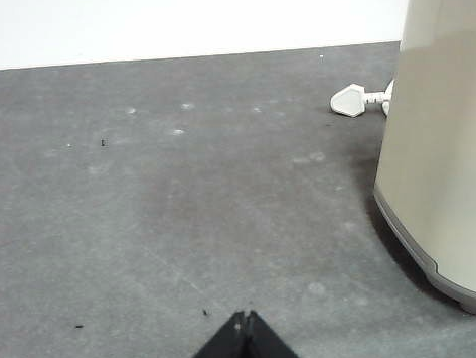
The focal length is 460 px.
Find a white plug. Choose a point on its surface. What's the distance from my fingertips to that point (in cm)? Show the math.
Where the fingertips would meet: pixel (245, 326), depth: about 13.3 cm
White plug: pixel (350, 101), depth: about 50.3 cm
Ahead = object depth - fingertip depth = 50.3 - 13.3 = 37.0 cm
Right of the fingertips: about 11.6 cm
Down from the fingertips: about -17.2 cm
Total distance = sqrt(ahead^2 + right^2 + down^2) = sqrt(37.0^2 + 11.6^2 + (-17.2)^2) = 42.4 cm
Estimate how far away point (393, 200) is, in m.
0.303
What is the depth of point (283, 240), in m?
0.330
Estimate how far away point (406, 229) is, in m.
0.289
